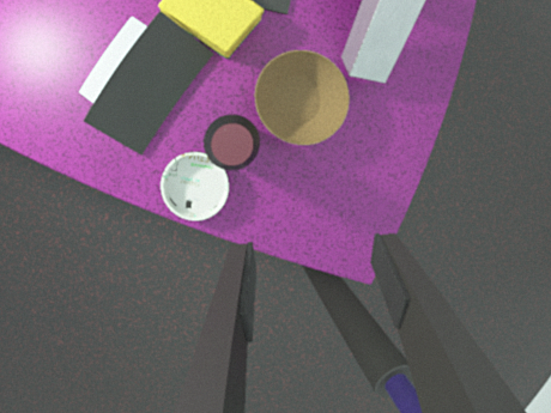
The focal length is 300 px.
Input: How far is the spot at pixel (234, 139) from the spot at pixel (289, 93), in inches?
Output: 6
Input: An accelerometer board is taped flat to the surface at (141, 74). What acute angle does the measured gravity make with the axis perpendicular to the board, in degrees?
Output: 27
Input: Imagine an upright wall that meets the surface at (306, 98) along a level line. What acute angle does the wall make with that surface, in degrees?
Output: 90
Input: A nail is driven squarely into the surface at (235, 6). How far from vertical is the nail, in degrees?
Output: 0
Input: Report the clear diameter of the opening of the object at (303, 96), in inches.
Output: 4
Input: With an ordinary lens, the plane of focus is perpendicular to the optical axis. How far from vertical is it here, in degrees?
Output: 73
